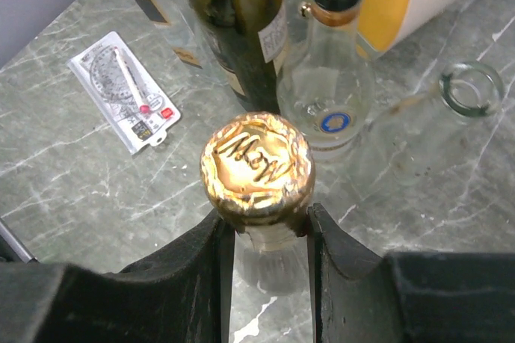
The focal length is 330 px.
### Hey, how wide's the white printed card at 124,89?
About 8.2 centimetres across.

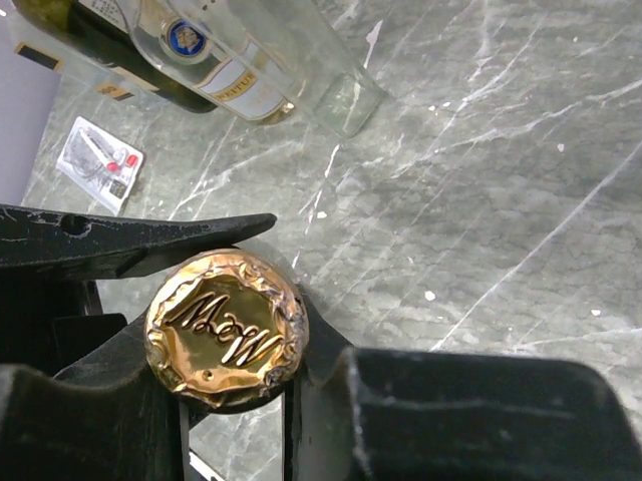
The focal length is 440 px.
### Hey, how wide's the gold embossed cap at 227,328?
About 3.1 centimetres across.

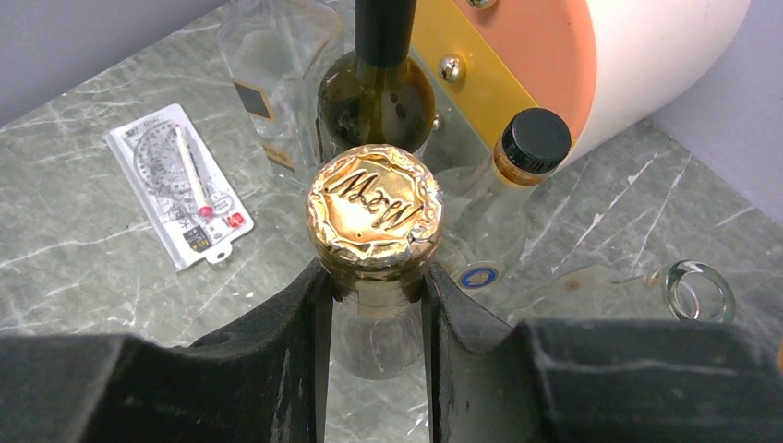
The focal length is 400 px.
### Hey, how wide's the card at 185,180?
About 8.2 centimetres across.

